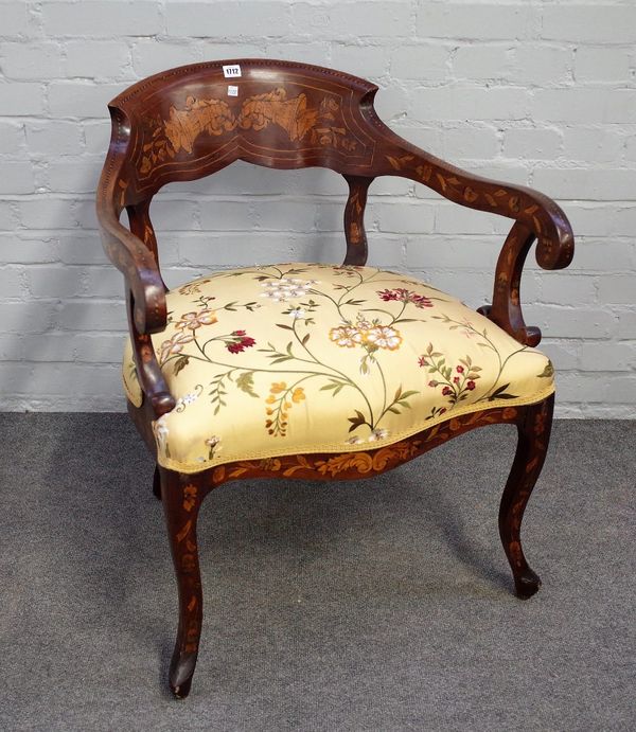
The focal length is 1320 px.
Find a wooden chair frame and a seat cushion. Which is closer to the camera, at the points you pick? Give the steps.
Wooden chair frame: at (299, 139), depth ≈ 210.5 cm
Seat cushion: at (323, 362), depth ≈ 176.9 cm
Comparison: 176.9 < 210.5
Answer: seat cushion
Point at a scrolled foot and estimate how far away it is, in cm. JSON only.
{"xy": [181, 674], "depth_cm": 184.2}
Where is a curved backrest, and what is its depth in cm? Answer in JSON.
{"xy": [241, 121], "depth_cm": 207.9}
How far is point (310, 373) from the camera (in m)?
1.753
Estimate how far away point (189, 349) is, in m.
1.790
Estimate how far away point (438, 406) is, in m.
1.808
